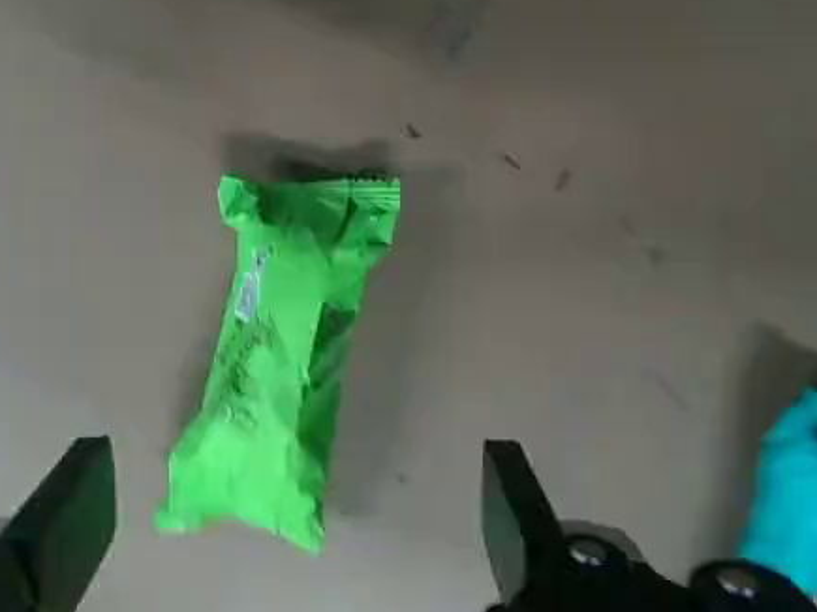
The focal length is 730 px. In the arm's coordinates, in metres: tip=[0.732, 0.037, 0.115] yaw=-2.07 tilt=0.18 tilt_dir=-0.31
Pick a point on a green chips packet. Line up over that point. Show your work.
Green chips packet: pixel (250, 460)
Where the gripper would land: (324, 388)
Gap right in the image ≈ -0.023 m
Gap up in the image ≈ -0.021 m
Image right, in the arm's axes = (cos(yaw), sin(yaw)) = (cos(-2.07), sin(-2.07)) = (-0.479, -0.878)
Image up, in the arm's axes = (-sin(yaw), cos(yaw)) = (0.878, -0.479)
Move = gap right · image right + gap up · image up = -0.023 · (-0.479, -0.878) + (-0.021) · (0.878, -0.479) = (-0.007, 0.030) m
New position = tip + move = (0.732, 0.037) + (-0.007, 0.030) = (0.725, 0.067) m
Distance to move = √((-0.007)² + 0.030²) = 0.031 m
Lined up before moving (within 0.02 m)? 0.031 ≥ 0.02, so no
